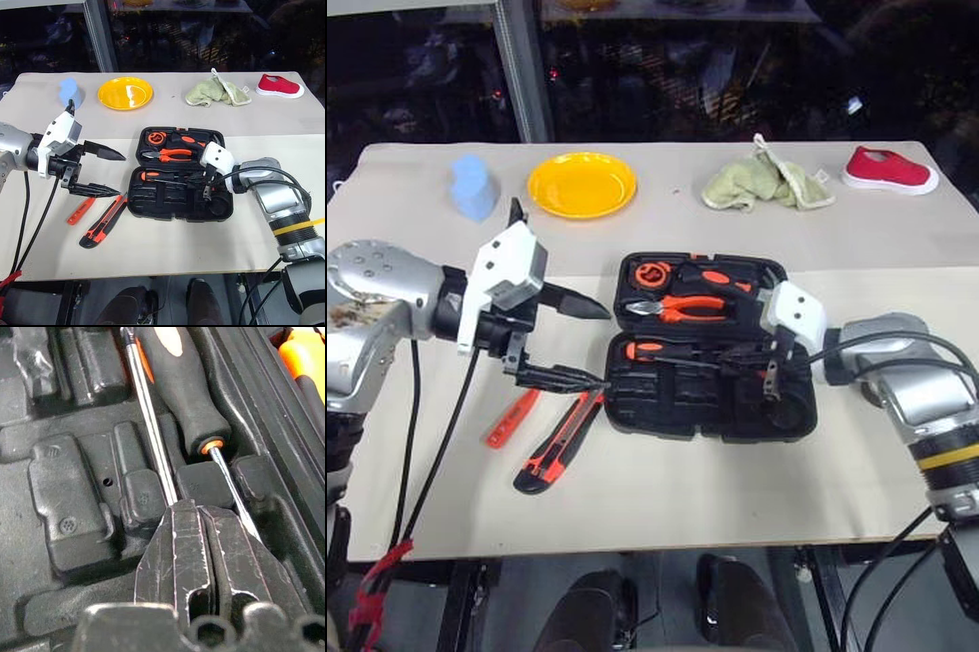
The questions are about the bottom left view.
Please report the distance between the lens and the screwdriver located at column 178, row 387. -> The camera is 12.5 cm from the screwdriver located at column 178, row 387.
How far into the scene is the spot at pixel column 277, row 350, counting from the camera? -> 14.9 cm from the camera.
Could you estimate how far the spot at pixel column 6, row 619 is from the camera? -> The spot at pixel column 6, row 619 sits about 10.6 cm away.
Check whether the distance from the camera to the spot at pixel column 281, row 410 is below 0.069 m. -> no
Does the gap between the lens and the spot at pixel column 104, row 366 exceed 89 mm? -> yes
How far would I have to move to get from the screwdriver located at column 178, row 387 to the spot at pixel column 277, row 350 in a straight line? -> ~5.3 cm
